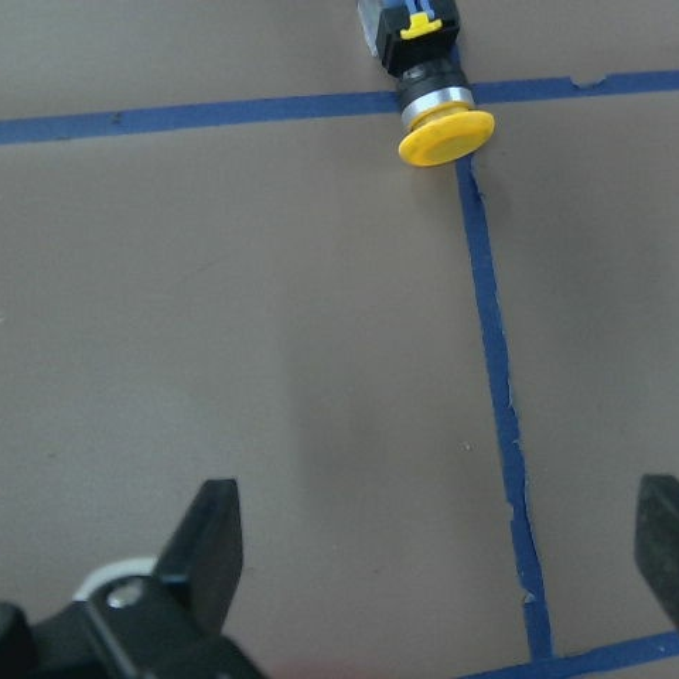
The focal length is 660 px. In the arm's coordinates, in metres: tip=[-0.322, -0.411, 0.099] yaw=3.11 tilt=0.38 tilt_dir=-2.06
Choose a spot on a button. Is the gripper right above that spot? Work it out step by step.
Button: pixel (447, 136)
Going straight down, the gripper lands at: (381, 471)
Gap right in the picture ≈ 0.022 m
Gap up in the picture ≈ 0.124 m
Picture right, in the arm's axes = (cos(yaw), sin(yaw)) = (cos(3.11), sin(3.11)) = (-1.000, 0.032)
Picture up, in the arm's axes = (-sin(yaw), cos(yaw)) = (-0.032, -1.000)
Move = gap right * picture right + gap up * picture up = 0.022 * (-1.000, 0.032) + 0.124 * (-0.032, -1.000) = (-0.026, -0.123) m
New position = tip + move = (-0.322, -0.411) + (-0.026, -0.123) = (-0.348, -0.534) m
Distance to move = sqrt((-0.026)^2 + (-0.123)^2) = 0.126 m
Lined up (within 0.02 m)? 0.126 >= 0.02, so no
